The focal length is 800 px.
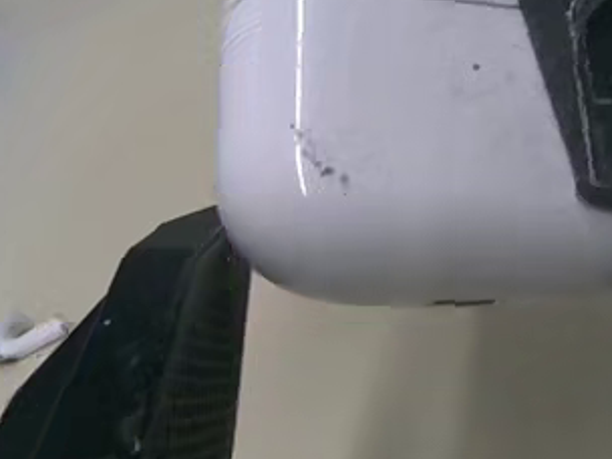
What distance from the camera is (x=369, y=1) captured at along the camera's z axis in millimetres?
88

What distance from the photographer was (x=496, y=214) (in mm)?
78

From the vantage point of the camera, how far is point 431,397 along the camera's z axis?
0.191 m

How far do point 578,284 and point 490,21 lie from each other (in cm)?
3.0

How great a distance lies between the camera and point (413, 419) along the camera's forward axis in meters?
0.188

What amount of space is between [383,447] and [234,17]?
121 millimetres

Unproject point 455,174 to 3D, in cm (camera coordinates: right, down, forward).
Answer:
(1.5, -0.6, 7.9)

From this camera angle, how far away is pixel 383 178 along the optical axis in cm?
7.9

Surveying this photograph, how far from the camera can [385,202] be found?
0.079 m

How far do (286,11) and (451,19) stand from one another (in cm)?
1.9

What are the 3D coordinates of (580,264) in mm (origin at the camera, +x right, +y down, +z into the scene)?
(28, 4, 80)

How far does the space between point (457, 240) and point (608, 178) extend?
0.053 ft

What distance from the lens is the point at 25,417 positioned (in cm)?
6.7

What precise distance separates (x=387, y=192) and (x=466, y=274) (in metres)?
0.012

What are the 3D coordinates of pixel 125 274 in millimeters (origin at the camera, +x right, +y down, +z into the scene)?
(-17, 4, 81)

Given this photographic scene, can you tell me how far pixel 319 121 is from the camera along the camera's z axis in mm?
82

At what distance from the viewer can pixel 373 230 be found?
7.9 cm
